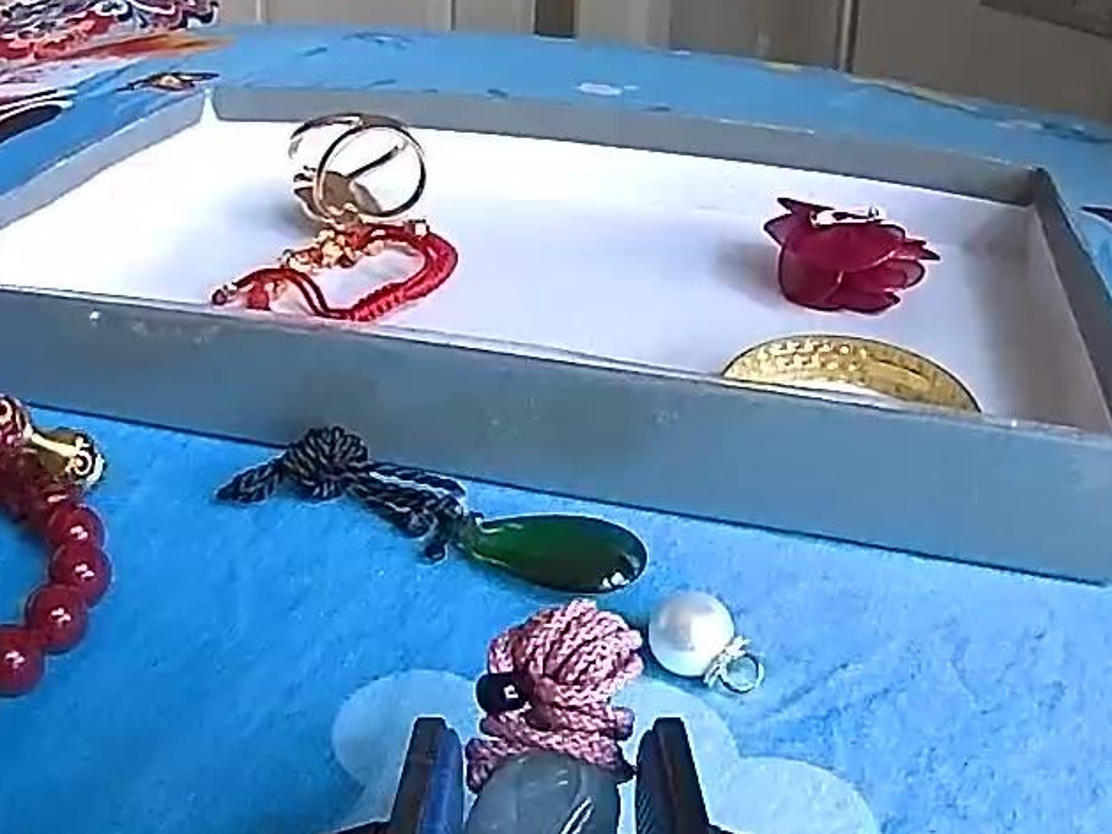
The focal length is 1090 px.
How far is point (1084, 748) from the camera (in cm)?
15.9
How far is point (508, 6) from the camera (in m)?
0.902
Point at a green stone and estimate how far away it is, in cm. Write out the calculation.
Pixel: (543, 546)
Edges: (456, 545), (646, 561)
Apparent size = sqrt((646 - 456)^2 + (561 - 545)^2) = 191 px
Physical size ≈ 3.4 cm
Distance from the camera = focal length * physical size / apparent size = 1090 * 3.4 / 191 = 19.4 cm
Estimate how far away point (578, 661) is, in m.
0.123
